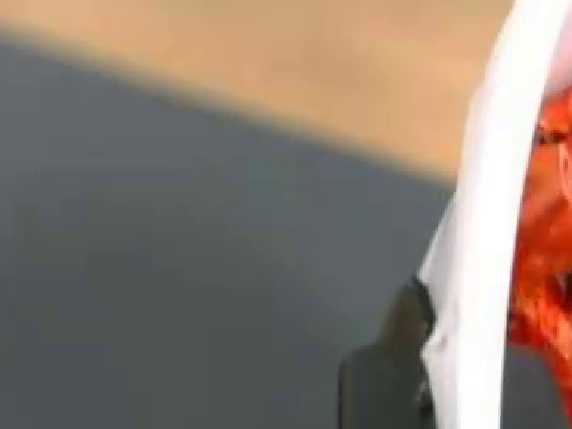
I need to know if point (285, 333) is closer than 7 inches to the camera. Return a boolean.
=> false
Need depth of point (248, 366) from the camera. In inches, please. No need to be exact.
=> around 13 inches
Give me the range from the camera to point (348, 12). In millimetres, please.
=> around 454 millimetres
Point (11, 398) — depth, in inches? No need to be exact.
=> around 11 inches
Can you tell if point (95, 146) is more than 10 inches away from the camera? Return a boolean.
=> true
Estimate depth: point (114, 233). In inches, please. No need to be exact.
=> around 13 inches
